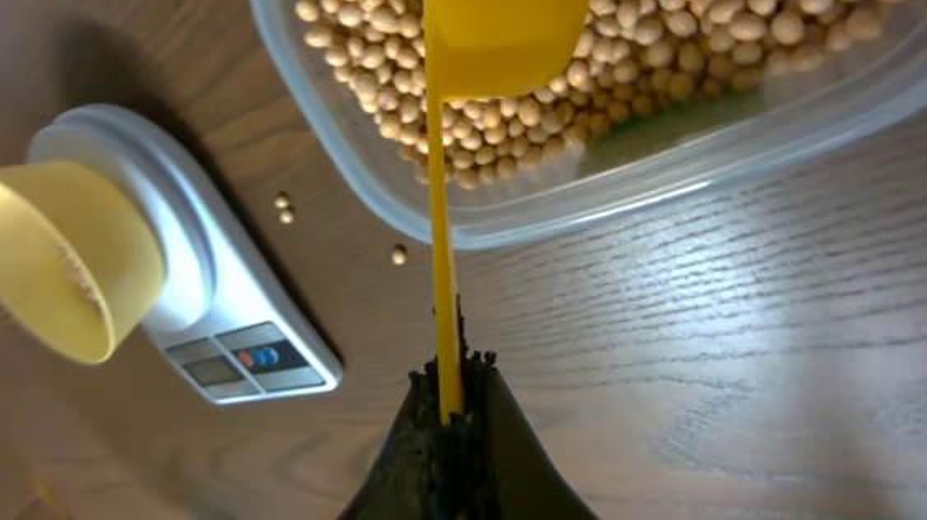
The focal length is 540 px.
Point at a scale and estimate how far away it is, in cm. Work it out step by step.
Pixel: (229, 331)
Edges: (74, 109), (277, 397)
Span in pixels = sqrt((277 - 74)^2 + (397 - 109)^2) = 352 px
Actual span ≈ 21.7 cm
Depth = focal length * actual span / span in pixels = 540 * 21.7 / 352 = 33.3 cm
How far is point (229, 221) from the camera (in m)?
0.302
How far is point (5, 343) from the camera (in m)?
0.621
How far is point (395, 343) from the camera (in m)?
0.308
